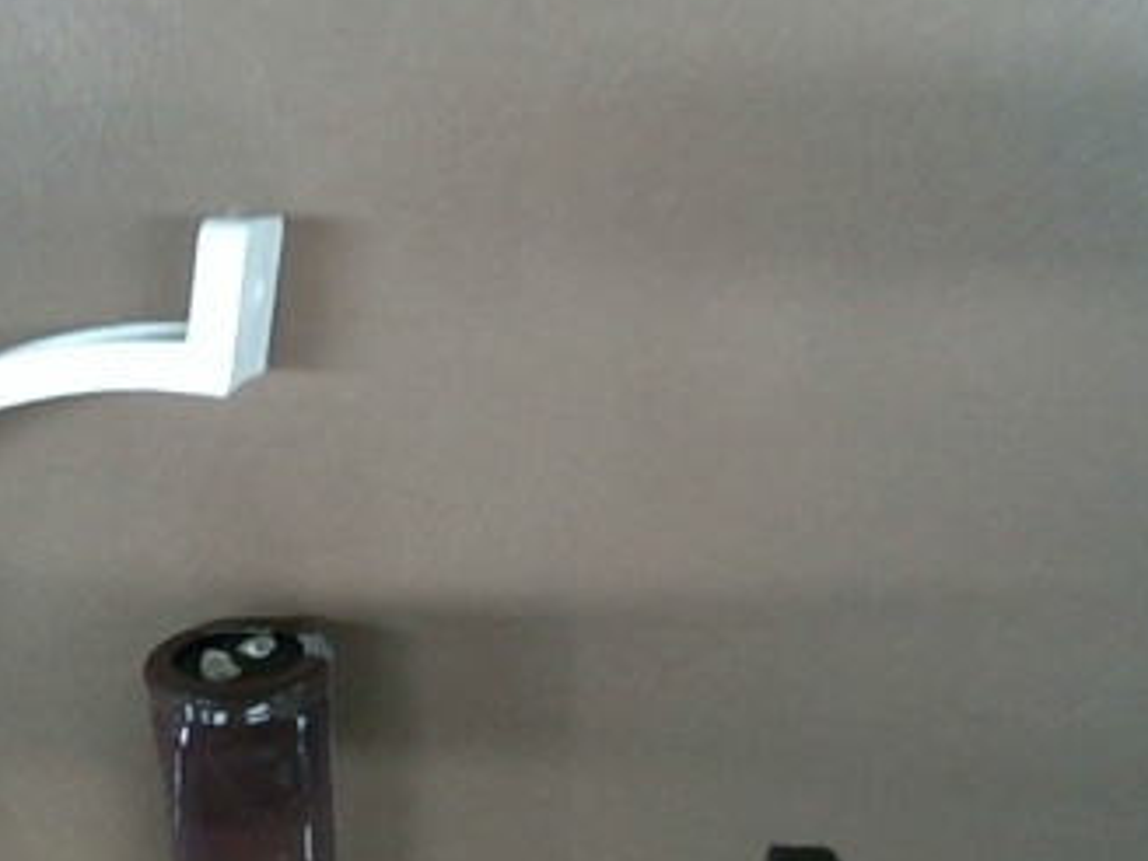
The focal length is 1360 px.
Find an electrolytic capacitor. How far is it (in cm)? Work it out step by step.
Location: (250, 831)
Edges: (171, 835), (335, 819)
Span in the image = √((335 − 171)² + (835 − 819)²) = 165 px
Real span ≈ 2.6 cm
Distance = focal length × real span / span in the image = 1360 × 2.6 / 165 = 21.4 cm
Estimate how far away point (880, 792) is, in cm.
23.3
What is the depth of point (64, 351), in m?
0.198
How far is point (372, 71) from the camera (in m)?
0.208
